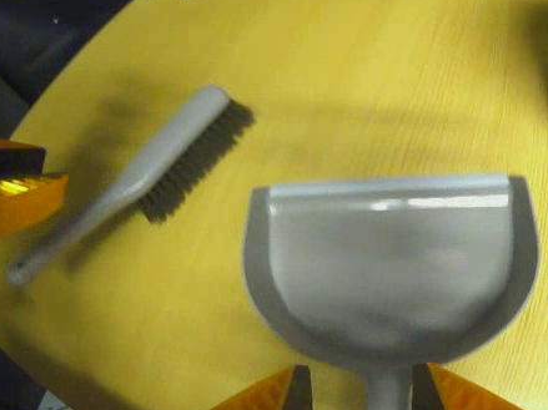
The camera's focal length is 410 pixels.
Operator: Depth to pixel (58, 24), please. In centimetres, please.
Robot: 64.6 cm
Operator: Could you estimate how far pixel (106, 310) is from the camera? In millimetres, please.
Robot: 317 mm
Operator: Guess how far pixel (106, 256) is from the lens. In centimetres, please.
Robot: 33.9 cm
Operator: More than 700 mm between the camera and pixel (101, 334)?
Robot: no
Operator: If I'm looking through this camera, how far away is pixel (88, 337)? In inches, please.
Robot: 12.4 in
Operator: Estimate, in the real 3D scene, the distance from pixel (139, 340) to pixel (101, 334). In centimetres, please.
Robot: 4.4 cm
